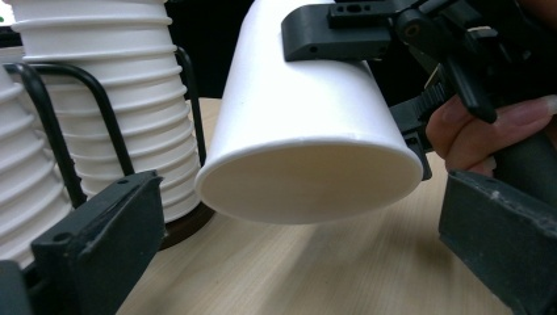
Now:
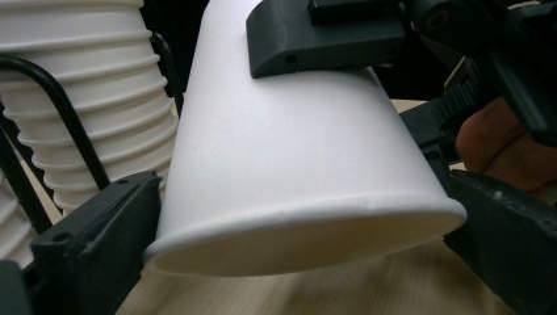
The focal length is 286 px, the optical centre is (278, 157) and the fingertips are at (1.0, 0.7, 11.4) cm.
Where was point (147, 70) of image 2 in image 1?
[172, 79]
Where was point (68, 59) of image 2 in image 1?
[111, 68]
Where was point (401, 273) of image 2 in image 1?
[387, 253]
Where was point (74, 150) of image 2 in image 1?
[107, 144]
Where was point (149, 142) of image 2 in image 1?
[169, 141]
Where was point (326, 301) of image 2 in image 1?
[323, 275]
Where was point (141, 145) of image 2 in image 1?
[163, 143]
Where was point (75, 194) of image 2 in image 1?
[102, 183]
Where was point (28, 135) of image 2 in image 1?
[69, 130]
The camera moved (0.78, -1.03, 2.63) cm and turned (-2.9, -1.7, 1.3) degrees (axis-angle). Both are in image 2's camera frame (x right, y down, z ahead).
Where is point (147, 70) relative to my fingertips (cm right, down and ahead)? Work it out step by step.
Match in image 1: (172, 79)
Lens distortion: small
Without the rotation = (172, 79) rotated by (2.9, 1.7, -1.3) degrees = (178, 66)
Shift in x = 178 - 147 = 31 px
Pixels from centre = 178 - 278 = -100 px
Depth = (focal length * move right - pixels from centre * move ahead) / shift = (286 * 0.78 - (-100) * 2.63) / 31 = (223.08 - (-263)) / 31 = 486.08 / 31 = 15.7 cm
Right of the camera = (x - centre x) * depth / focal length = (147 - 278) * 15.7 / 286 = -7.2 cm
Down from the camera = (y - centre y) * depth / focal length = (70 - 157) * 15.7 / 286 = -4.8 cm
Offset = (right, down, depth) - fingertips = (-7.2, -4.8, 15.7) - (1.0, 0.7, 11.4) = (-8.2, -5.5, 4.3) cm
Between the fingers? no
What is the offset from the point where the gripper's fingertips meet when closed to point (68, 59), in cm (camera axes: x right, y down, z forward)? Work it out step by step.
Match in image 1: (111, 68)
Lens distortion: small
Without the rotation = (111, 68) rotated by (2.9, 1.7, -1.3) degrees = (117, 57)
Shift in x = 117 - 68 = 49 px
Pixels from centre = 117 - 278 = -161 px
Depth = (focal length * move right - pixels from centre * move ahead) / shift = (286 * 0.78 - (-161) * 2.63) / 49 = (223.08 - (-423.43)) / 49 = 646.51 / 49 = 13.2 cm
Right of the camera = (x - centre x) * depth / focal length = (68 - 278) * 13.2 / 286 = -9.7 cm
Down from the camera = (y - centre y) * depth / focal length = (59 - 157) * 13.2 / 286 = -4.5 cm
Offset = (right, down, depth) - fingertips = (-9.7, -4.5, 13.2) - (1.0, 0.7, 11.4) = (-10.7, -5.2, 1.8) cm
Between the fingers? no
